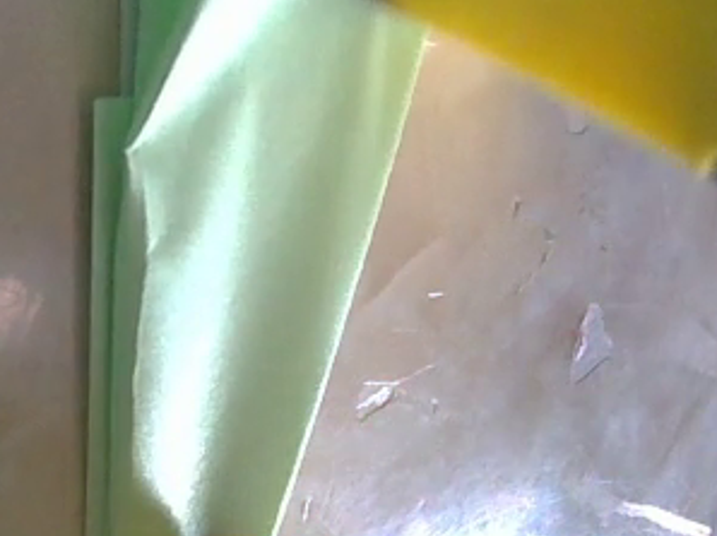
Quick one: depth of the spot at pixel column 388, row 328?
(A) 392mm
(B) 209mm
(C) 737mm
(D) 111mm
D

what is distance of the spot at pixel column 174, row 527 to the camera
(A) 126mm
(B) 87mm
B

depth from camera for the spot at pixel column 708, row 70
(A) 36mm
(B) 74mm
B

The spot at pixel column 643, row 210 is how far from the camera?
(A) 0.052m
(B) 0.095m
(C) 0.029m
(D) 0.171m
D

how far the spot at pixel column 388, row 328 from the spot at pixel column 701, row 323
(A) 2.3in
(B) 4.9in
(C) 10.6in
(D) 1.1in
B

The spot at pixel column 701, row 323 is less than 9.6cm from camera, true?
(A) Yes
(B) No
B

